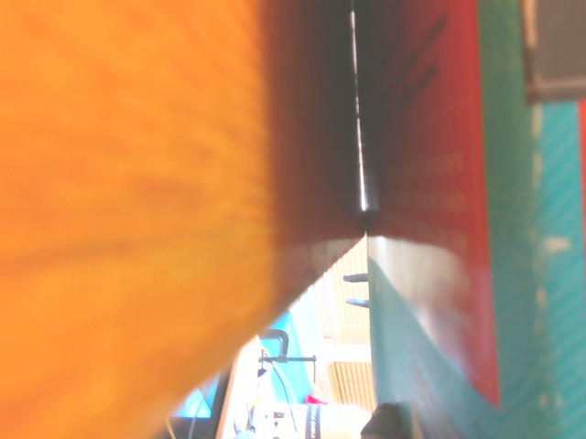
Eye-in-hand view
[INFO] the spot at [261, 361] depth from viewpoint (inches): 59.7
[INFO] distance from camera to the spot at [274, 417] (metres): 1.491
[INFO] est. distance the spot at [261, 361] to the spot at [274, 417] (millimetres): 148
